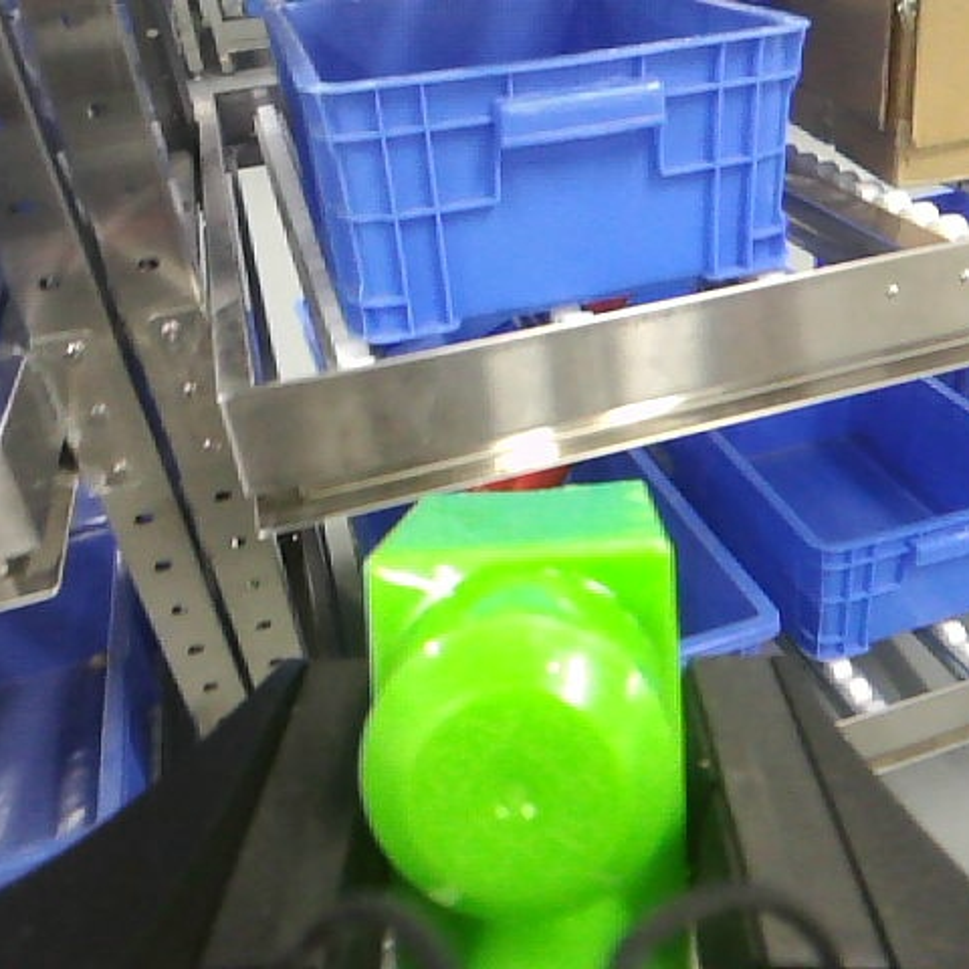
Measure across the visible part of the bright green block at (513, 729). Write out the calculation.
Real size ~ 2.9 cm
Opposite edges: (364, 737), (678, 722)
Size in pixels = sqrt((678 - 364)**2 + (737 - 722)**2) = 314 px
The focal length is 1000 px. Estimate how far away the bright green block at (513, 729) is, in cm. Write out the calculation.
Depth = focal length * real size / size in pixels = 1000 * 2.9 / 314 = 9.2 cm
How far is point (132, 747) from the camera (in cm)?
101.6
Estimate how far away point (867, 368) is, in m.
0.703
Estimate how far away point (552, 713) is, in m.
0.086
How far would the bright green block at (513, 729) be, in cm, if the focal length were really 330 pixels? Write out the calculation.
Depth = focal length * real size / size in pixels = 330 * 2.9 / 314 = 3.0 cm
